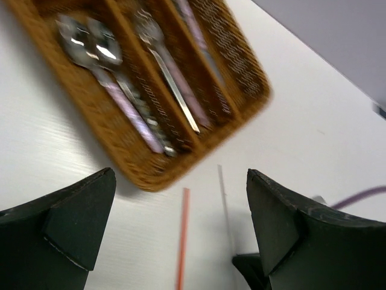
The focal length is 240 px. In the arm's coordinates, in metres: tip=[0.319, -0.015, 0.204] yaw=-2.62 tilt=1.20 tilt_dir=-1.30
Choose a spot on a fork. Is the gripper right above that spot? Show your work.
Fork: pixel (163, 68)
Going straight down, the gripper lands at: (106, 189)
Error right in the picture ≈ 0.065 m
Error up in the picture ≈ 0.188 m
Picture right, in the arm's axes = (cos(yaw), sin(yaw)) = (cos(-2.62), sin(-2.62)) = (-0.867, -0.498)
Picture up, in the arm's axes = (-sin(yaw), cos(yaw)) = (0.498, -0.867)
Move = error right * picture right + error up * picture up = 0.065 * (-0.867, -0.498) + 0.188 * (0.498, -0.867) = (0.037, -0.195) m
Goal = tip + move = (0.319, -0.015) + (0.037, -0.195) = (0.356, -0.210) m
Distance to move = sqrt(0.037^2 + (-0.195)^2) = 0.198 m
Lined up (within 0.02 m)? 0.198 >= 0.02, so no
